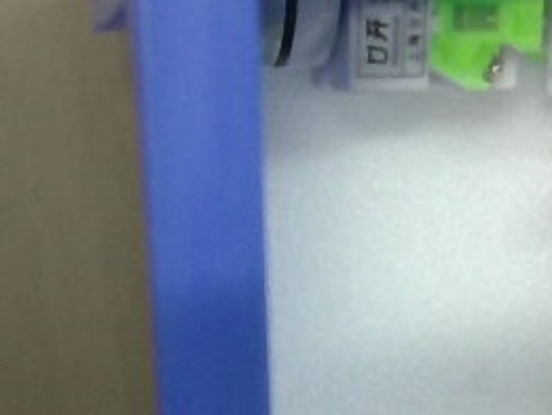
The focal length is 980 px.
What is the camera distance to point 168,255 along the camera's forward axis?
9.4 cm

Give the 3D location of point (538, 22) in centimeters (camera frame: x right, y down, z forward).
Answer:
(6.0, -4.2, 23.7)

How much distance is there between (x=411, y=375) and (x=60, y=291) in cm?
9.7

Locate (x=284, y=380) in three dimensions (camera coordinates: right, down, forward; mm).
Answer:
(2, 46, 262)

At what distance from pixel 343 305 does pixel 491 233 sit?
44 millimetres

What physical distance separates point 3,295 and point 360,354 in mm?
96

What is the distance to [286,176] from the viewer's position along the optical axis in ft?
0.85

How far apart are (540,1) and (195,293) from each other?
16.5cm

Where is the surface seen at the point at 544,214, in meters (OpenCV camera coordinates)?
(0.071, 0.002, 0.272)

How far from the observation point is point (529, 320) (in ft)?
0.89

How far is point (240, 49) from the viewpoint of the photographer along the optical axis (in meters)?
0.09

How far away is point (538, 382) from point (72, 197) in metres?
0.14

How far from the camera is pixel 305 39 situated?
0.23m

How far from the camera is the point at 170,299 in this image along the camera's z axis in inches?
3.74

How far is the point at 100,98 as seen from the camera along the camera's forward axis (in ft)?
0.82

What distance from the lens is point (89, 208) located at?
0.827 ft

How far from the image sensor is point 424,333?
26.5 cm
